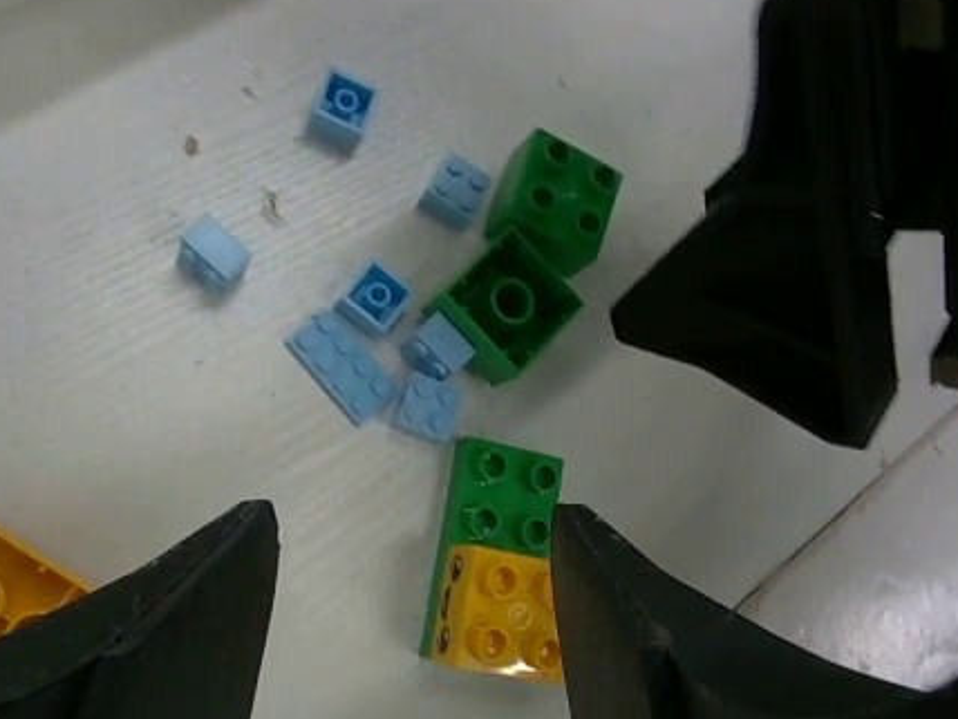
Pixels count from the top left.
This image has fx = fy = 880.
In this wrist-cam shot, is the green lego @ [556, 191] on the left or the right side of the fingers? right
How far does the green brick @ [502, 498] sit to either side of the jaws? right by 0.7 inches
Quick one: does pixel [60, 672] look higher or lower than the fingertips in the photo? lower
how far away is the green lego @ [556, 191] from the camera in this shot 10.1 inches
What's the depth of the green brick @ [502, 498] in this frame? 9.8 inches
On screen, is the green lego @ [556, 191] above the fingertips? yes
